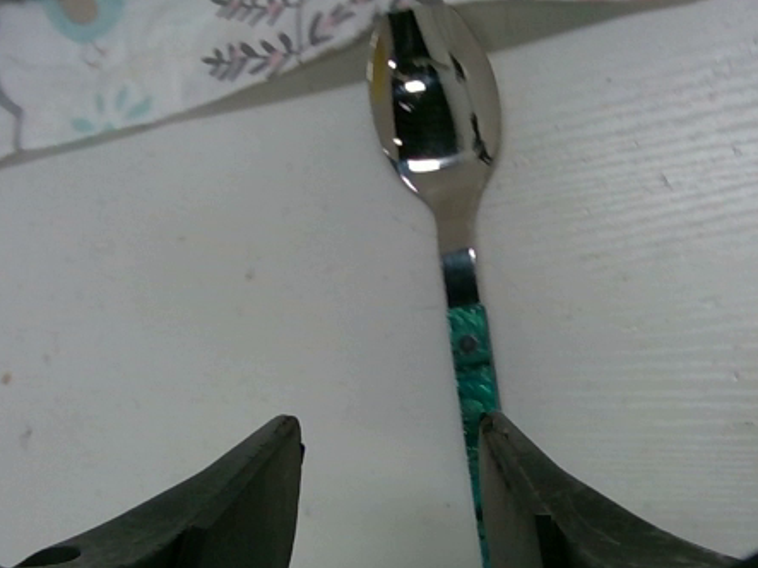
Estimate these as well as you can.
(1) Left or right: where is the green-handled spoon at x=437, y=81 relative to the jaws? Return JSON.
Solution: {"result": "right"}
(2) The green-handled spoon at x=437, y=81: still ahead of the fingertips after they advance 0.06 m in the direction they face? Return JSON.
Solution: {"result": true}
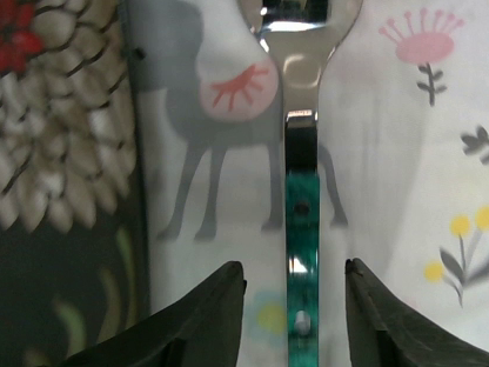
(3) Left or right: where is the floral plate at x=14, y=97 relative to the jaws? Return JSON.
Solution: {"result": "left"}
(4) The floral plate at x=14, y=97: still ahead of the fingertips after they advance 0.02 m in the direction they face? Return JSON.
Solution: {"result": true}
